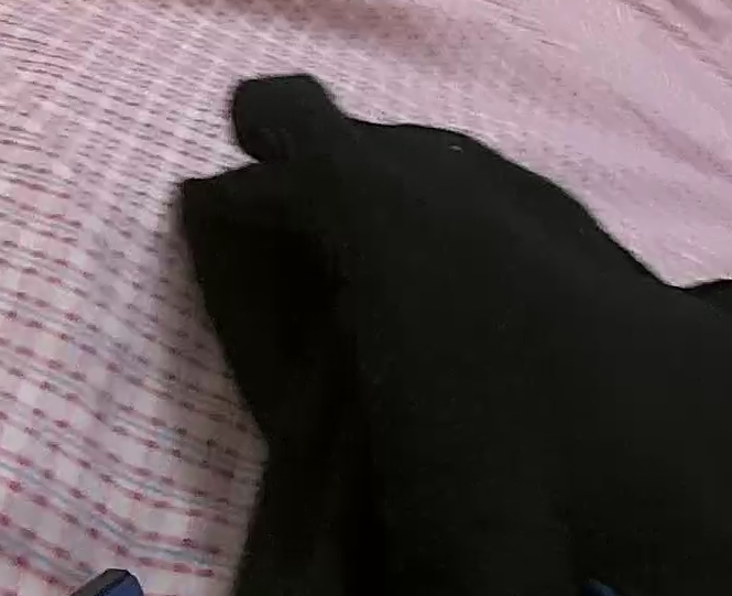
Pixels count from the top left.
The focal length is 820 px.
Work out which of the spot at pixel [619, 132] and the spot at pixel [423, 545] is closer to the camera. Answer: the spot at pixel [423, 545]
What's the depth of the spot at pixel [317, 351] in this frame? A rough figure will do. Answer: 170 millimetres
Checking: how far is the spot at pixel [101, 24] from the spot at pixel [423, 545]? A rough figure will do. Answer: 218 millimetres
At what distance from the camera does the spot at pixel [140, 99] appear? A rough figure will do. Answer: 247 millimetres
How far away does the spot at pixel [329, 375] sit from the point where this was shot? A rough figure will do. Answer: 164 millimetres
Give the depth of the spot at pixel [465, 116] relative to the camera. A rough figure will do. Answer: 359 millimetres
